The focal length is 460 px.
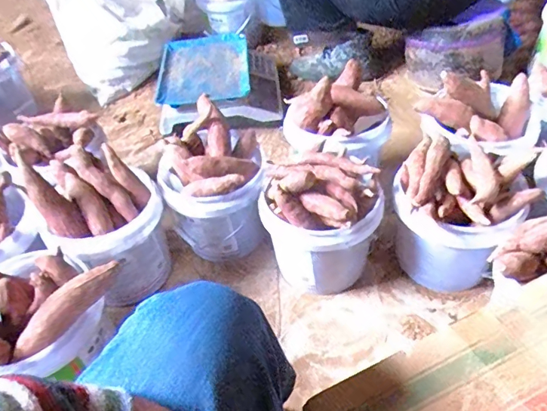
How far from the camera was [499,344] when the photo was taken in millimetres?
445

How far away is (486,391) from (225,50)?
1175mm

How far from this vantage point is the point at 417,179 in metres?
0.743

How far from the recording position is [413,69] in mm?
1282

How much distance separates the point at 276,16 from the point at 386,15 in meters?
0.476

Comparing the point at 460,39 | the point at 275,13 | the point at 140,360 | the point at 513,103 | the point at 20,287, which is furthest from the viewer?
the point at 275,13

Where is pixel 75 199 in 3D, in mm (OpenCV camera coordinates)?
(-343, -11, 788)

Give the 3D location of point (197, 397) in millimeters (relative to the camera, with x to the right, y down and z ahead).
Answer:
(-53, 133, 316)

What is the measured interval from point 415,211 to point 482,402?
35.1 centimetres

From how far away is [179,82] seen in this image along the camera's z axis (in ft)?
4.159

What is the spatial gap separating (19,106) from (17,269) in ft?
2.762

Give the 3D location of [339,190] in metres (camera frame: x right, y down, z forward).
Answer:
(0.107, -0.024, 0.748)

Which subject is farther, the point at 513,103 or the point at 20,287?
the point at 513,103

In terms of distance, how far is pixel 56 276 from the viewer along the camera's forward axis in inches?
27.38

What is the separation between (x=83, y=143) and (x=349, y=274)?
581mm

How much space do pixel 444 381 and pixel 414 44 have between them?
103.8cm

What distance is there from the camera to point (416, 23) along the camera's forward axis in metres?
1.217

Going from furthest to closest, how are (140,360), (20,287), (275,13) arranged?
(275,13)
(20,287)
(140,360)

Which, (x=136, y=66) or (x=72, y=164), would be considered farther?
(x=136, y=66)

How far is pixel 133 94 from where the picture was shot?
1425 millimetres

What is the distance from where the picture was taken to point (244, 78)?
1240mm

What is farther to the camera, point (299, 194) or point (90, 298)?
point (299, 194)

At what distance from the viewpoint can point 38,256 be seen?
2.371 feet
